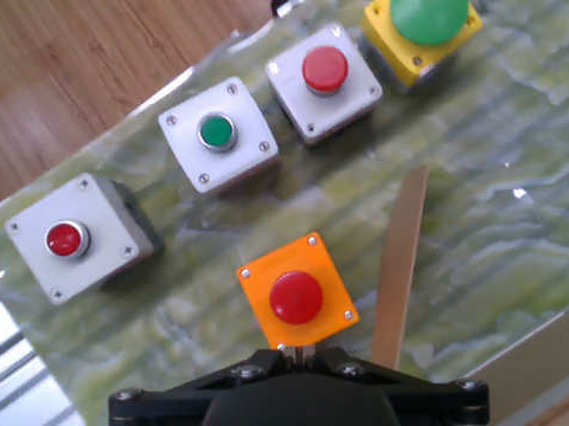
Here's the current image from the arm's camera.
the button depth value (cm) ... 39.1
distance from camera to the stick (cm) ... 39.8
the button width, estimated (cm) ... 3.9
